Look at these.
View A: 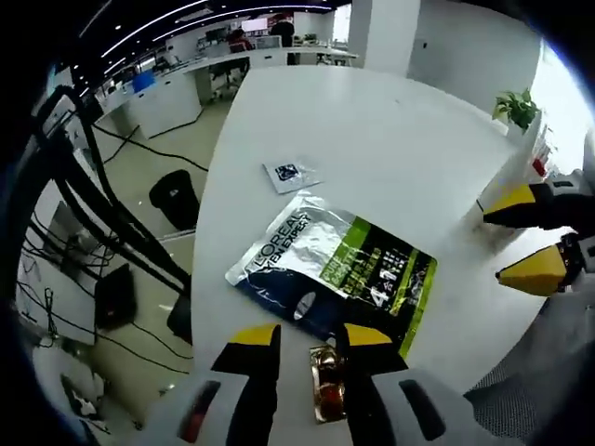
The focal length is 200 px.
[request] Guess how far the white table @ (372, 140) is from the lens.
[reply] 10.8 inches
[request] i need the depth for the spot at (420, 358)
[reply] 4.6 inches
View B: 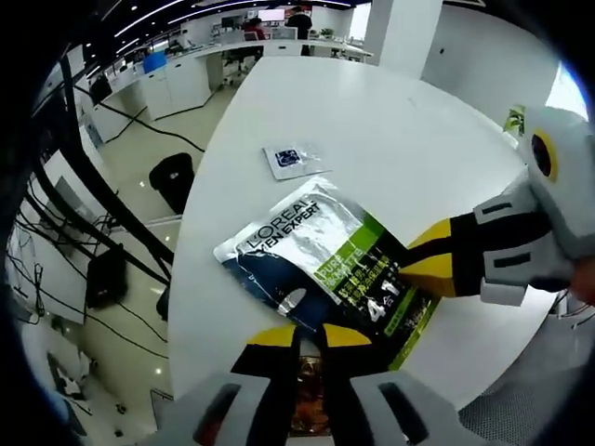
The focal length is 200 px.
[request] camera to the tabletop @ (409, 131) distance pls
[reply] 10.7 inches
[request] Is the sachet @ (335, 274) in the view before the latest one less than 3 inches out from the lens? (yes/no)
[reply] no
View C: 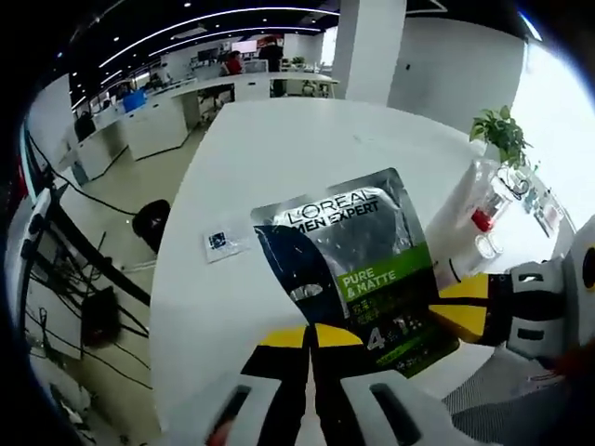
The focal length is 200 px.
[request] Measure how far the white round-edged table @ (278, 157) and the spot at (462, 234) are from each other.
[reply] 14.7 inches
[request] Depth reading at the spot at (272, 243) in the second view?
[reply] 5.8 inches
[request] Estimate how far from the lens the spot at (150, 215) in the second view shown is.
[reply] 40.2 inches
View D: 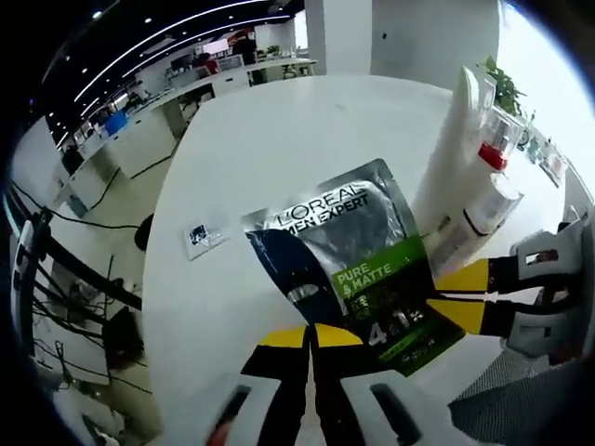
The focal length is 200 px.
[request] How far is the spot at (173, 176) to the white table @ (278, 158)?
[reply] 9.0 inches
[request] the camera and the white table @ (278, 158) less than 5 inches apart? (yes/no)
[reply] no
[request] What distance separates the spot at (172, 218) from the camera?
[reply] 9.9 inches
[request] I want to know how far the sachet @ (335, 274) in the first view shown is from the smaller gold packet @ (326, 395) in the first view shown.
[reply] 3.8 inches
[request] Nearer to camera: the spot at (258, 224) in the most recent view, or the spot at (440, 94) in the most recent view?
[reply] the spot at (258, 224) in the most recent view
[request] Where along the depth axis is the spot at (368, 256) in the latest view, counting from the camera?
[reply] 5.0 inches
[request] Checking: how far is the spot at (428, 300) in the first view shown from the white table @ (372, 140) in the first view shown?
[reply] 9.7 inches
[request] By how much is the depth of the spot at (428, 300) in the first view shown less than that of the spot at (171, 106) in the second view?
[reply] 57.2 inches
